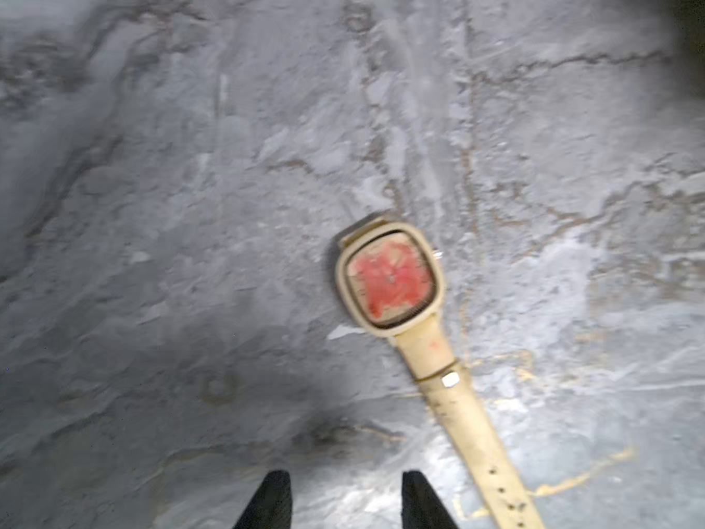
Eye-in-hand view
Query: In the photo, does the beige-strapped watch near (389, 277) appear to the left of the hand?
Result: No.
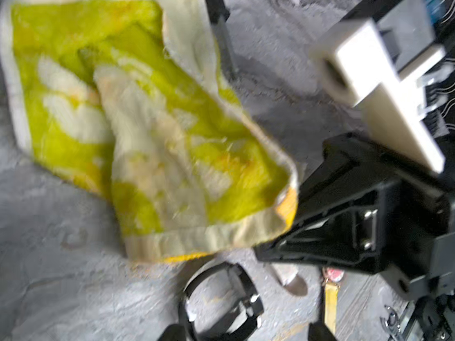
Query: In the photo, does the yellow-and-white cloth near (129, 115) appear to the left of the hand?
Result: Yes.
